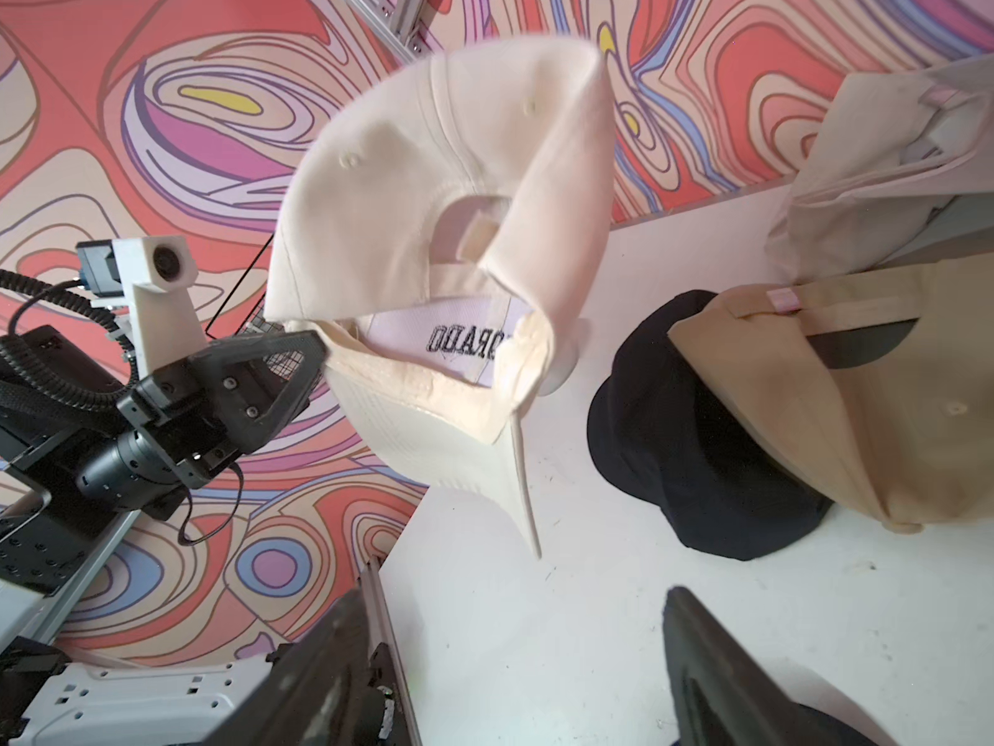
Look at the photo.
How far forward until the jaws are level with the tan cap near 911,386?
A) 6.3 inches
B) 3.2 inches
A
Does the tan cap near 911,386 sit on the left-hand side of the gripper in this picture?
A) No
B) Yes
A
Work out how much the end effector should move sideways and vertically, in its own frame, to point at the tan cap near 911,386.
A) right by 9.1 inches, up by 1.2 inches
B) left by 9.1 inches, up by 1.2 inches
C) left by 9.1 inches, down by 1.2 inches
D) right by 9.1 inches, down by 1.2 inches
D
